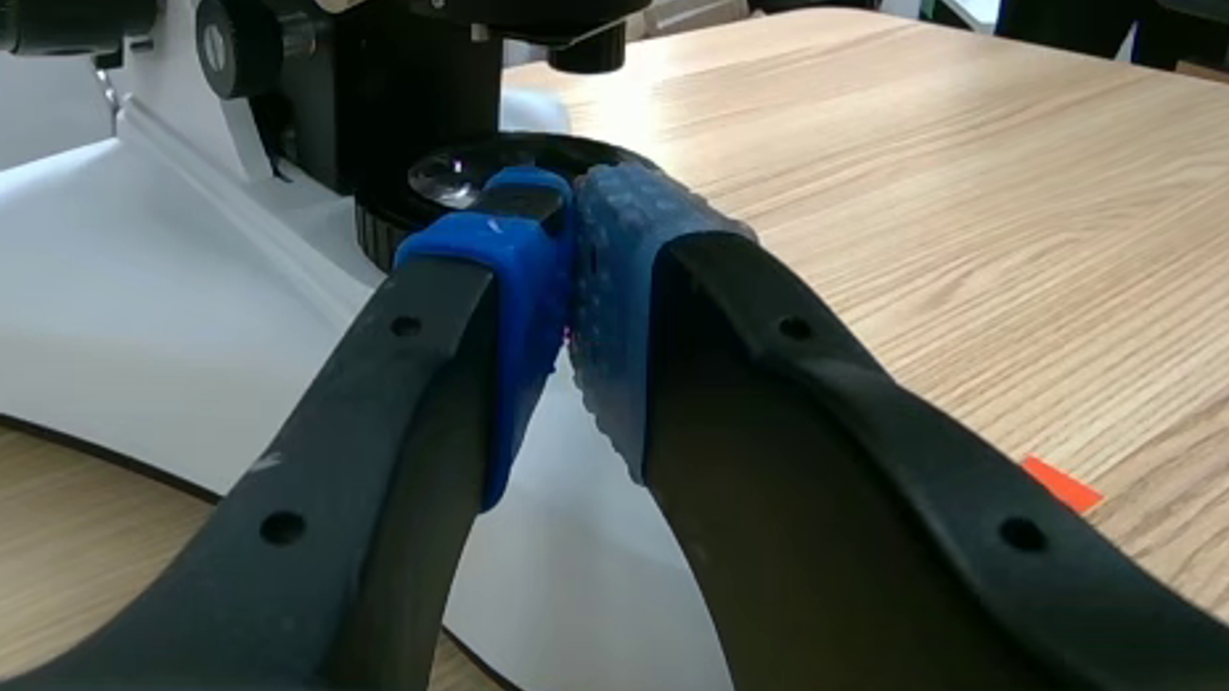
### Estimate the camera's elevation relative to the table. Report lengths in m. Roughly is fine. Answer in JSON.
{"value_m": 0.16}

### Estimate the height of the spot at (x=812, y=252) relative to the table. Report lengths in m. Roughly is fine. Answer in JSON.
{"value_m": 0.00}

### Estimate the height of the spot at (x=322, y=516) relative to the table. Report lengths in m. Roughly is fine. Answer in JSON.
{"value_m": 0.11}

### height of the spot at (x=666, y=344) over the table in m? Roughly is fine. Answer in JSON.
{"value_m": 0.10}

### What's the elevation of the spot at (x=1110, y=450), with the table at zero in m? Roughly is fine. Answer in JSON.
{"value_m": 0.00}

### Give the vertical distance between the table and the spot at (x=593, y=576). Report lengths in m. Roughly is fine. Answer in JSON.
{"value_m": 0.05}

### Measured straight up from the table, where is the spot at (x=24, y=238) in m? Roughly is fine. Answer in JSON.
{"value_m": 0.05}

